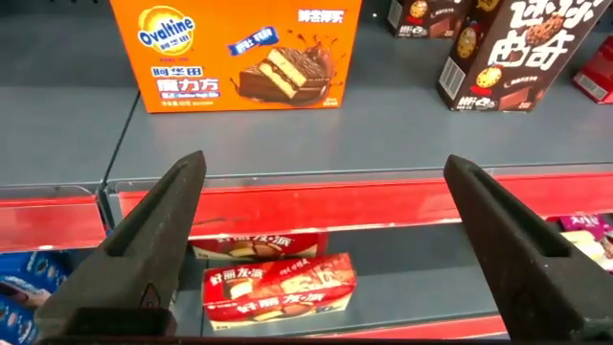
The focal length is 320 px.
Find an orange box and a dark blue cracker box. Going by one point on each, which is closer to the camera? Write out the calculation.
Orange box: pixel (228, 56), depth: about 24.7 cm
Dark blue cracker box: pixel (33, 273), depth: about 48.2 cm
Depths: 24.7 < 48.2
Closer to the camera: orange box
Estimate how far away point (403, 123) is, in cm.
29.0
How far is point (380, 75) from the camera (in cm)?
34.8
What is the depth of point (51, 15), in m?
0.390
